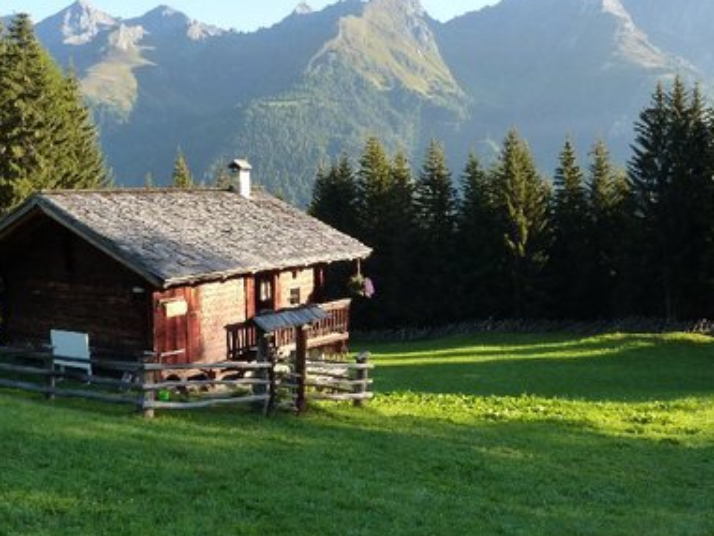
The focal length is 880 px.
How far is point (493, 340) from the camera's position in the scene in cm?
5852

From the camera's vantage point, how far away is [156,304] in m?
26.0

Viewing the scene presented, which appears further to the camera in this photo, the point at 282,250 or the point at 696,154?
the point at 696,154

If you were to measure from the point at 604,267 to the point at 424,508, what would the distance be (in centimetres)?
5656

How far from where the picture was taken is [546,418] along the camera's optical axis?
85.6 feet

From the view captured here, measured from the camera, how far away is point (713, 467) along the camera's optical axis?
2096 cm

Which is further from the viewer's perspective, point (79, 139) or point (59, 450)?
point (79, 139)

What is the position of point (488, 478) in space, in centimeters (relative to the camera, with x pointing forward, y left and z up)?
(1764, -260, -419)

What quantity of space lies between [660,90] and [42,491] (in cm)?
6288

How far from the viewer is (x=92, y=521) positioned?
39.8ft

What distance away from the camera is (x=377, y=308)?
71871 mm

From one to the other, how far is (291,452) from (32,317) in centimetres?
1409

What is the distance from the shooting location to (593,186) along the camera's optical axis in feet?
228

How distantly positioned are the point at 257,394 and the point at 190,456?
661 cm

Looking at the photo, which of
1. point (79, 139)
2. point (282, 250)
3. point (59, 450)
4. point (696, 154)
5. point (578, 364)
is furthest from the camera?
point (79, 139)

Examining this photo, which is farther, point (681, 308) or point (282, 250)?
point (681, 308)

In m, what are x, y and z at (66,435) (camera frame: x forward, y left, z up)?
(17.48, 5.85, -3.38)

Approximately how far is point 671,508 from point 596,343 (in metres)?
36.6

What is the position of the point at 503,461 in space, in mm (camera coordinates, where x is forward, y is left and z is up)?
(19455, -3193, -4250)

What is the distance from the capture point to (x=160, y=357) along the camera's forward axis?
2637 cm

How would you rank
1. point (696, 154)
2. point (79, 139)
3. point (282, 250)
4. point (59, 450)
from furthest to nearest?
point (79, 139) > point (696, 154) > point (282, 250) > point (59, 450)

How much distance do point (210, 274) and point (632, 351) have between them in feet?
103

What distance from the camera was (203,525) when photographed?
1241 cm
